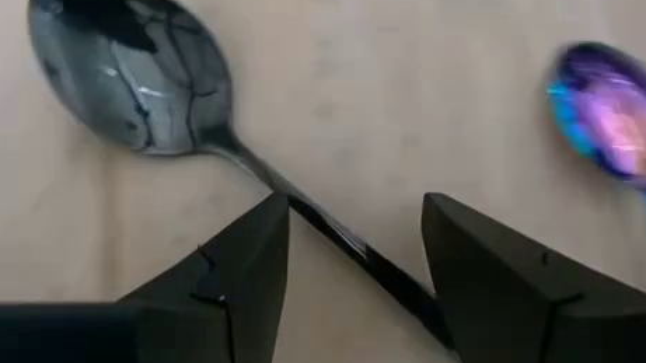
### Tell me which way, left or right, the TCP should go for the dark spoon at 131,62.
That's left.

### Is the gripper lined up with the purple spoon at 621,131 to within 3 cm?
no

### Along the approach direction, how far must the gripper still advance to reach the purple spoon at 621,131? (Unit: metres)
Roughly 0.007 m.

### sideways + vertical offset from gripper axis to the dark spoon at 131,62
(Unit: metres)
Shift 0.054 m to the left and 0.033 m up.

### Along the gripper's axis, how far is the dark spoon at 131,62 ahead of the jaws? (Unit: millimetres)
About 11 mm.

